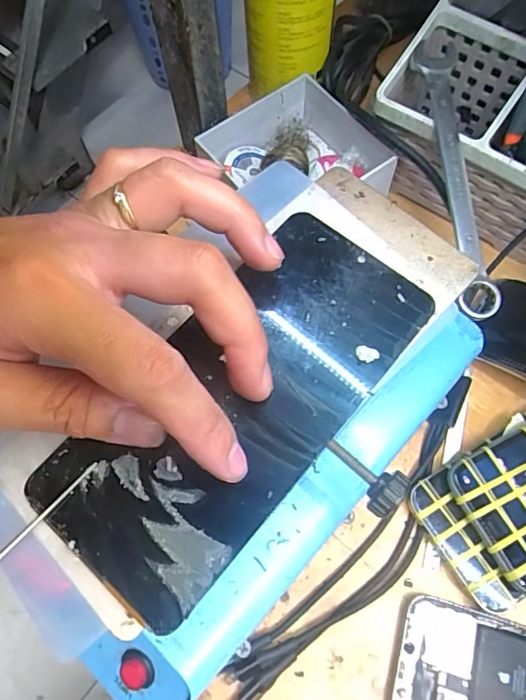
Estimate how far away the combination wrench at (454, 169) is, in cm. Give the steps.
Opposite edges: (424, 44), (476, 320)
Physical span across the line of sight: about 16.4 cm
Apparent span = sqrt((476 - 424)^2 + (320 - 44)^2) = 281 px
Focal length: about 490 px
Distance from the camera = focal length * physical span / apparent span = 490 * 16.4 / 281 = 28.6 cm
